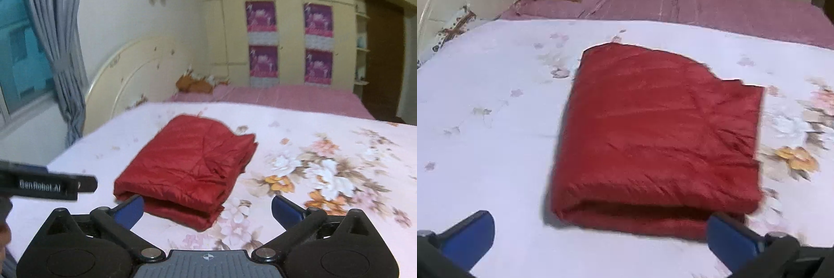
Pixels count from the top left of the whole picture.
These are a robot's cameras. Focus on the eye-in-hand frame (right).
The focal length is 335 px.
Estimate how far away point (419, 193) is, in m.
0.38
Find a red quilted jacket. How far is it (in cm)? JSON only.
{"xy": [662, 137], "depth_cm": 35.6}
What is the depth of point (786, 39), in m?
1.34
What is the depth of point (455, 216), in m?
0.36
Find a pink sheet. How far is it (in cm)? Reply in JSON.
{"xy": [700, 11], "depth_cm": 160.4}
